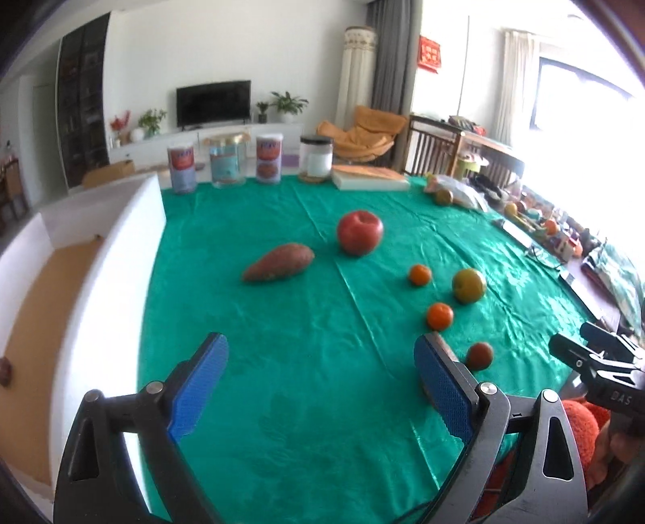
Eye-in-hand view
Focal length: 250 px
Is the apple at (360, 233) more than 0.66 m from where the picture was taken?
Answer:
Nope.
If I'm looking through this camera, how far away is the white box at (121, 242)? (in metres) Leave out the unit.
Answer:
0.199
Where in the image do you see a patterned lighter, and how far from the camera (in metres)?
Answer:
Can't see any patterned lighter.
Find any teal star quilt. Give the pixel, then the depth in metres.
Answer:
No teal star quilt in view.
I want to know how far the surface at (271, 284) is from the camera. (in metres) Leave out the unit.
Answer:
0.305
Given the surface at (237, 411) and the surface at (273, 359), return the one farther from the camera.
Answer:
surface at (273, 359)
